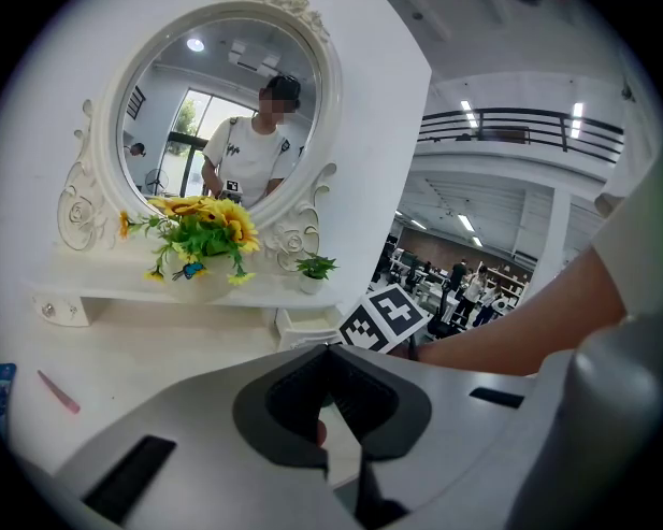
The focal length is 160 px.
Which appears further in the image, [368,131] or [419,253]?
[419,253]

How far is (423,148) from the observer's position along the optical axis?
7.045 ft

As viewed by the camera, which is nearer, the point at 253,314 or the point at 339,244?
the point at 253,314

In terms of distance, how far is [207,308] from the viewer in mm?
321

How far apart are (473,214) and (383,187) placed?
4.399 metres

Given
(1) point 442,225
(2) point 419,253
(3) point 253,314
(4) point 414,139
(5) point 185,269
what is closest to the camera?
(5) point 185,269

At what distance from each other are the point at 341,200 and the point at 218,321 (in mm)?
452

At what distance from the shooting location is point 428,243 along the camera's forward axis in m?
5.020

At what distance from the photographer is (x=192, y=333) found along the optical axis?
0.244 m

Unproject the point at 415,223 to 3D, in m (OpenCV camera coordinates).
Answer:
(2.536, -1.267, 4.504)

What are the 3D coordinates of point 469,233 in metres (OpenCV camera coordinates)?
(4.193, -0.943, 4.036)

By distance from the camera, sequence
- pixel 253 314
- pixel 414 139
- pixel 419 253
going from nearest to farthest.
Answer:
1. pixel 253 314
2. pixel 414 139
3. pixel 419 253

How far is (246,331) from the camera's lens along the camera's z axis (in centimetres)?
31.4

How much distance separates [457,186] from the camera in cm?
256.4

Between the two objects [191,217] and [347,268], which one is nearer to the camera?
[191,217]

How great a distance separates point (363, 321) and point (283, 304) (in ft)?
0.622

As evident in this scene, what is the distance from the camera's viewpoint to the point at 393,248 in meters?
5.505

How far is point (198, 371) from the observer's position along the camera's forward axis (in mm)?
186

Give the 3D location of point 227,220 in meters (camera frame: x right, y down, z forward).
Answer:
(-0.156, -0.066, 0.213)

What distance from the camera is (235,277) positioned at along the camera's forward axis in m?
0.196

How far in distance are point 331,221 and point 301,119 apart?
28.8 cm

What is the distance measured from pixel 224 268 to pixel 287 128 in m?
0.350

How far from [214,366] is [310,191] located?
415mm
